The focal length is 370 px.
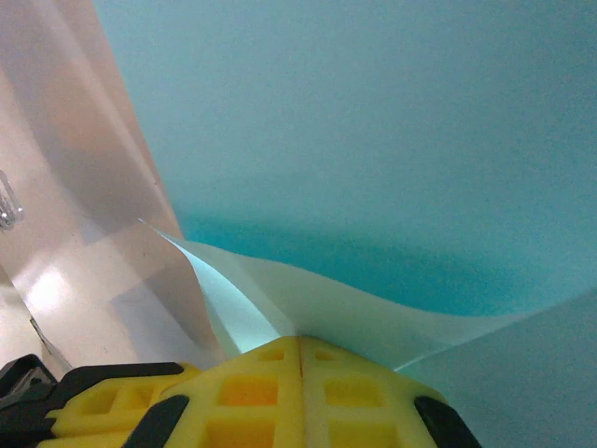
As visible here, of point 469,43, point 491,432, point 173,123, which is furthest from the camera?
point 173,123

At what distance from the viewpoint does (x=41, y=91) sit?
0.14m

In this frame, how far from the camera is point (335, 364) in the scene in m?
0.07

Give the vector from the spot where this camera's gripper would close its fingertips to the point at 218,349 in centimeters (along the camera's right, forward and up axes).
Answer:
(-3.0, 4.1, -1.3)

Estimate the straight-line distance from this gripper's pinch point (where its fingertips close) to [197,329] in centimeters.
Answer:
6.1

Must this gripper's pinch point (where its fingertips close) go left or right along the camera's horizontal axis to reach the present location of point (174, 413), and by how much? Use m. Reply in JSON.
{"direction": "left", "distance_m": 0.021}

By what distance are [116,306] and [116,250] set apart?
0.190 feet

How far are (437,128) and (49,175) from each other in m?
0.19

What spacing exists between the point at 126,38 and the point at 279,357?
0.08 m

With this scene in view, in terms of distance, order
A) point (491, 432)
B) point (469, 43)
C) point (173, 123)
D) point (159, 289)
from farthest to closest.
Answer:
1. point (159, 289)
2. point (173, 123)
3. point (491, 432)
4. point (469, 43)

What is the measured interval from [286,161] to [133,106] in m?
0.06

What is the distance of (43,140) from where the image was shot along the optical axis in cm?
15.8

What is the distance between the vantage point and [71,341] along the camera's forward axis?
40.3 centimetres

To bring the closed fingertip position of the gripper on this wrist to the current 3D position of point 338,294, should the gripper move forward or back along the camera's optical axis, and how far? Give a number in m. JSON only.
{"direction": "back", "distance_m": 0.020}

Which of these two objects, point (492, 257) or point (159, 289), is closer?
point (492, 257)

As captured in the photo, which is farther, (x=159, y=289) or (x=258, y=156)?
(x=159, y=289)

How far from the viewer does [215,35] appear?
0.07 metres

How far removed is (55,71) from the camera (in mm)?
120

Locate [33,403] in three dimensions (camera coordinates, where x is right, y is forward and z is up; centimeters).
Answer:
(-8.1, 11.2, -5.5)

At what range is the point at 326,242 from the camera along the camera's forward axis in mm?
70

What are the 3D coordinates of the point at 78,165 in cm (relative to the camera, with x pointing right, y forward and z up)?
(-8.6, 14.4, 2.3)

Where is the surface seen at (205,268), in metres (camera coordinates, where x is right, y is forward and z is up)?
(-0.026, 0.104, -0.013)

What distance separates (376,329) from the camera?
72 mm

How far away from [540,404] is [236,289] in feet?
0.23

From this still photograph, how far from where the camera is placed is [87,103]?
0.12m

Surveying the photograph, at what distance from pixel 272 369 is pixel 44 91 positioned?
0.431 ft

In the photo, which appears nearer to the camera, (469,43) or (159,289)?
(469,43)
